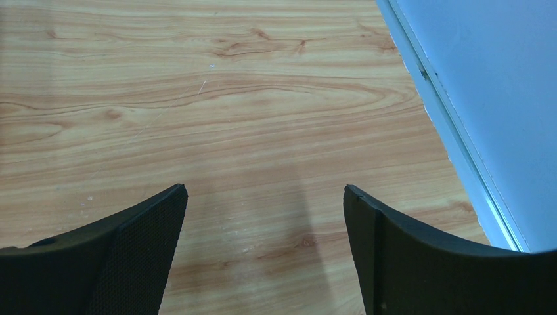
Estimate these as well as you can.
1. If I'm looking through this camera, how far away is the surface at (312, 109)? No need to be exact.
0.23 metres
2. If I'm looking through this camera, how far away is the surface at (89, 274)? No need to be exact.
0.07 metres
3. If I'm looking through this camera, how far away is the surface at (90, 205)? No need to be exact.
0.17 metres
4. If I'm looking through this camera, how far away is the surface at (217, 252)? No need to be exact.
0.17 metres
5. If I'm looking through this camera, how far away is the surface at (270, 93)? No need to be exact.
0.23 metres
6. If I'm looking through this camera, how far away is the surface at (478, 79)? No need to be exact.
0.30 metres
